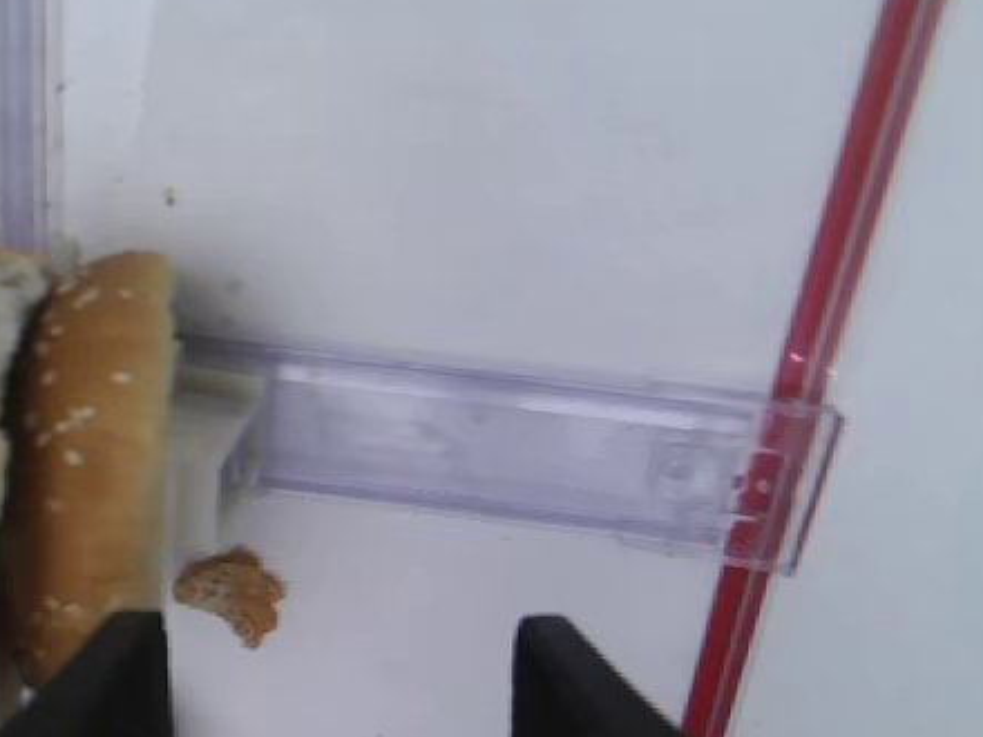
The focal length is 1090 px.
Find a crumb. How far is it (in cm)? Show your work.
Position in the image: (231, 584)
Opposite edges: (195, 563), (277, 616)
Span in the image = sqrt((277 - 195)^2 + (616 - 563)^2) = 98 px
Real span ≈ 2.4 cm
Depth = focal length * real span / span in the image = 1090 * 2.4 / 98 = 26.7 cm
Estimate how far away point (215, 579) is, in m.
0.254
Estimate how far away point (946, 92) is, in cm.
19.8
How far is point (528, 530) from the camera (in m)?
0.243
